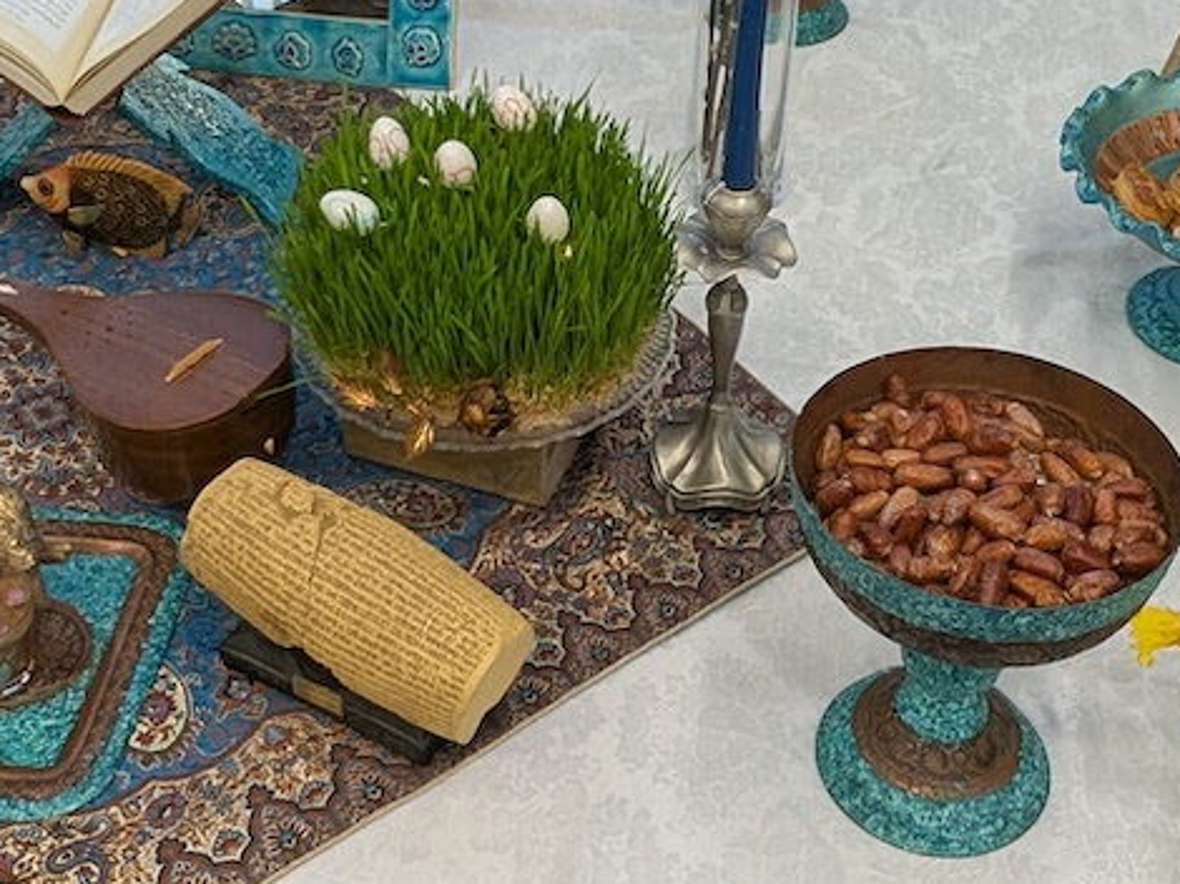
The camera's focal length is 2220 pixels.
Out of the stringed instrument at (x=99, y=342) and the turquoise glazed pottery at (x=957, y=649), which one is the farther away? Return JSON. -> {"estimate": "stringed instrument"}
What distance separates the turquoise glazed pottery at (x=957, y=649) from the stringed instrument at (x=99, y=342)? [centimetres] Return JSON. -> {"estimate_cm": 56.6}
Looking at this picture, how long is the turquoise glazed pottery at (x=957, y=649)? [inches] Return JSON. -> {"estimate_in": 10.7}
